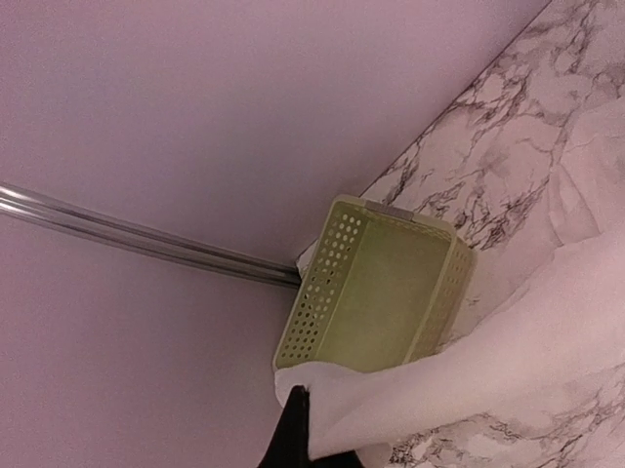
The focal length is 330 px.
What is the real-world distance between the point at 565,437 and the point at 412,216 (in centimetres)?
32.0

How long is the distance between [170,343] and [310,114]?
0.362 m

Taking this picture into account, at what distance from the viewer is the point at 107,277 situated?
404 millimetres

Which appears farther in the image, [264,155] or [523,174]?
[264,155]

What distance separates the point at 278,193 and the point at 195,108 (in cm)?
19.2

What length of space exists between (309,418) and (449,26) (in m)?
0.475

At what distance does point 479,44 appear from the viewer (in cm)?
39.7

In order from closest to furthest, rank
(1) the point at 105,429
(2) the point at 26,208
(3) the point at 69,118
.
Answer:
1. (1) the point at 105,429
2. (3) the point at 69,118
3. (2) the point at 26,208

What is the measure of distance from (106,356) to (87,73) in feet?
1.085

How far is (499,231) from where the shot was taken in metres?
0.373

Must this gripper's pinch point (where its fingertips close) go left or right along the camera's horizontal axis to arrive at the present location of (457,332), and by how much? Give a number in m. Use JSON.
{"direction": "right", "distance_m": 0.186}

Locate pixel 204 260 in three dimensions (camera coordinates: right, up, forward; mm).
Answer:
(-176, -53, 539)

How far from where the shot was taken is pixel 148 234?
47.4cm

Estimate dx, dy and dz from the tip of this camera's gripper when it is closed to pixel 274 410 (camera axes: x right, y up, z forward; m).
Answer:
(-0.052, -0.216, 0.348)

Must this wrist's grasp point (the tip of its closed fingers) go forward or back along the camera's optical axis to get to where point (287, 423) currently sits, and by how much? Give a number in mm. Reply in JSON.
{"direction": "back", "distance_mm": 22}

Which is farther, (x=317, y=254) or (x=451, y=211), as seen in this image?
(x=317, y=254)

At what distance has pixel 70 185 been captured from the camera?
374 mm

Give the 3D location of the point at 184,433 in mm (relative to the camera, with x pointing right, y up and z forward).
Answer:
(-152, -248, 332)

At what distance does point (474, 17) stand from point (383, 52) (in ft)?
0.504

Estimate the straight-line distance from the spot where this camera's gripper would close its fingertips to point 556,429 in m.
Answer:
0.350

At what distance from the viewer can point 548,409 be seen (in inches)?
10.32

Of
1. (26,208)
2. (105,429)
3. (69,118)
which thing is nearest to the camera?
(105,429)

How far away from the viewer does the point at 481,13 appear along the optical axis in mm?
357

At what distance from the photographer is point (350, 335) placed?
50.1 cm

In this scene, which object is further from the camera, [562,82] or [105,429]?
[562,82]

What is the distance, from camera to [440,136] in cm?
47.3

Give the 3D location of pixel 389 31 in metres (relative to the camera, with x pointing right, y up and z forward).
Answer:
(0.099, 0.247, 0.357)
